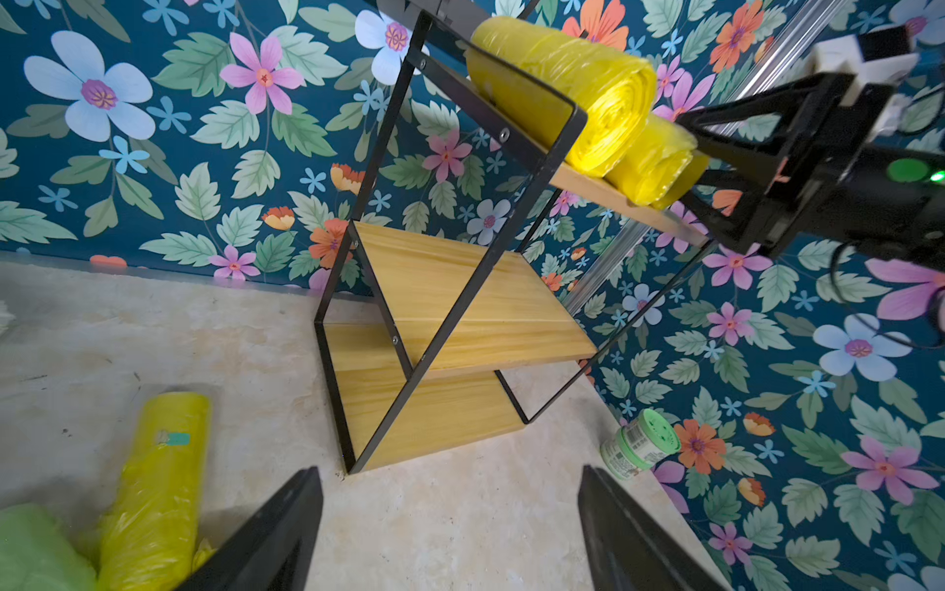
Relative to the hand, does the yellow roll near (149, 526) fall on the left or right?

The yellow roll near (149, 526)? left.

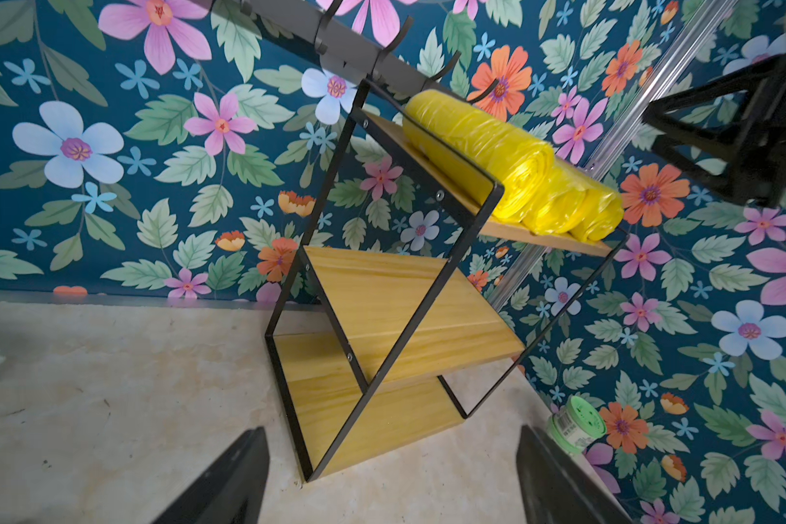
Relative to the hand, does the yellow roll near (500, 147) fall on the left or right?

The yellow roll near (500, 147)? right.

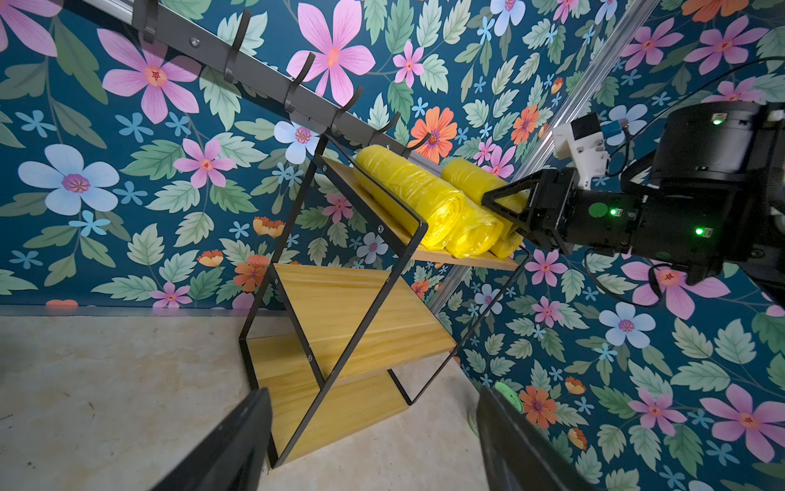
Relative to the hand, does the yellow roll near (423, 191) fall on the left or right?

The yellow roll near (423, 191)? right.

